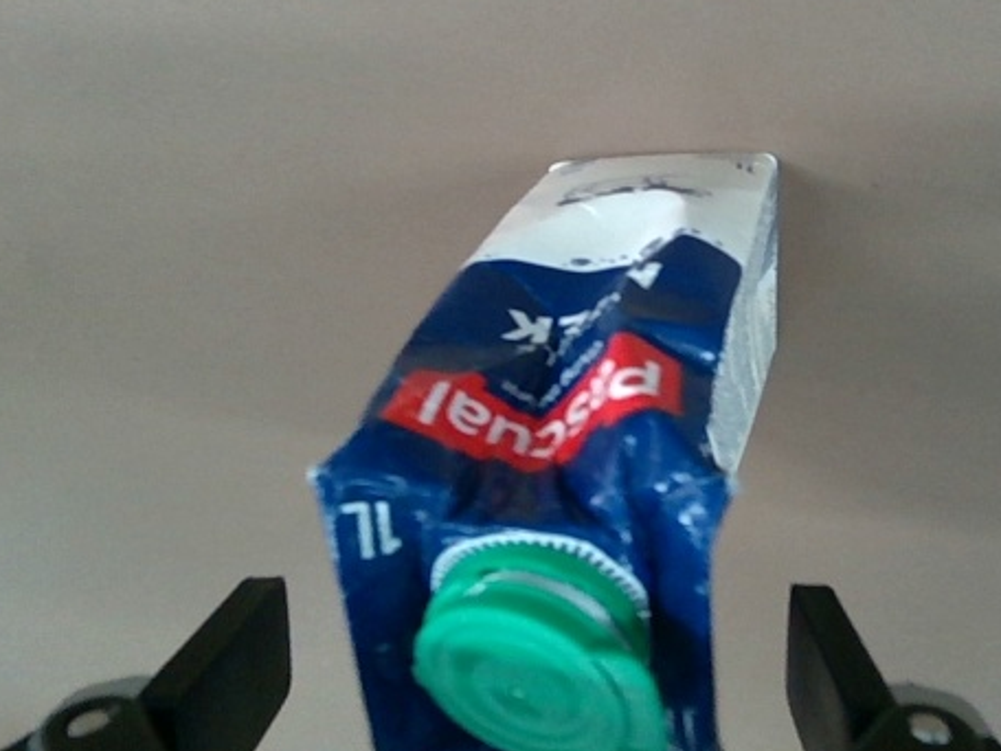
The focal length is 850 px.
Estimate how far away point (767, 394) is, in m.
0.30
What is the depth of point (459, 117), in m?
0.29
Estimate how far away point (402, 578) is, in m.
0.12
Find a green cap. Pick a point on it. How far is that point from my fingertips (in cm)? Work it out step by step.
Where the fingertips would meet: pixel (546, 605), depth ≈ 16.4 cm
Green cap: pixel (532, 655), depth ≈ 10.7 cm
Forward = object depth - fingertip depth = 10.7 - 16.4 = -5.7 cm
Right of the fingertips ≈ 0.2 cm
Down from the fingertips ≈ -1.4 cm
Distance = √(forward² + right² + down²) = √((-5.7)² + 0.2² + (-1.4)²) = 5.9 cm
